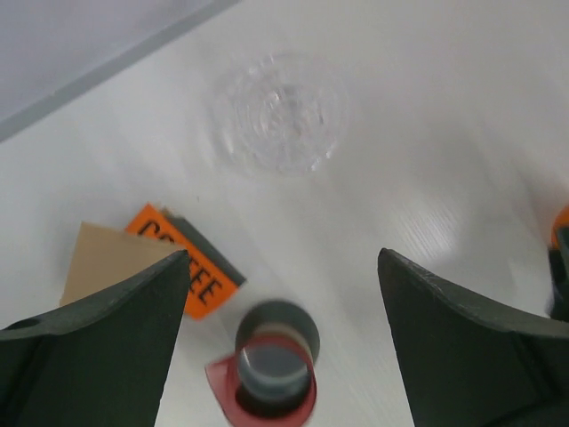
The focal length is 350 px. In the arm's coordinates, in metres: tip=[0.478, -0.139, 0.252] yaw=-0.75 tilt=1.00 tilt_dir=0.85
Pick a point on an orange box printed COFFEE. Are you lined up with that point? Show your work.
Orange box printed COFFEE: pixel (214, 277)
Spot straight below the gripper: (296, 258)
Offset right in the picture ≈ -0.077 m
Offset up in the picture ≈ -0.018 m
Picture right, in the arm's axes = (cos(yaw), sin(yaw)) = (cos(-0.75), sin(-0.75)) = (0.732, -0.682)
Picture up, in the arm's axes = (-sin(yaw), cos(yaw)) = (0.682, 0.732)
Move = offset right · picture right + offset up · picture up = -0.077 · (0.732, -0.682) + (-0.018) · (0.682, 0.732) = (-0.069, 0.039) m
New position = tip + move = (0.478, -0.139) + (-0.069, 0.039) = (0.409, -0.100) m
Distance to move = √((-0.069)² + 0.039²) = 0.079 m
Lined up (within 0.02 m)? 0.079 ≥ 0.02, so no
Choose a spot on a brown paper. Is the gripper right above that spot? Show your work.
Brown paper: pixel (109, 255)
Spot straight below the gripper: (296, 258)
Offset right in the picture ≈ -0.179 m
Offset up in the picture ≈ 0.004 m
Picture right, in the arm's axes = (cos(yaw), sin(yaw)) = (cos(-0.75), sin(-0.75)) = (0.732, -0.682)
Picture up, in the arm's axes = (-sin(yaw), cos(yaw)) = (0.682, 0.732)
Move = offset right · picture right + offset up · picture up = -0.179 · (0.732, -0.682) + 0.004 · (0.682, 0.732) = (-0.128, 0.125) m
New position = tip + move = (0.478, -0.139) + (-0.128, 0.125) = (0.350, -0.014) m
Distance to move = √((-0.128)² + 0.125²) = 0.179 m
Lined up (within 0.02 m)? 0.179 ≥ 0.02, so no
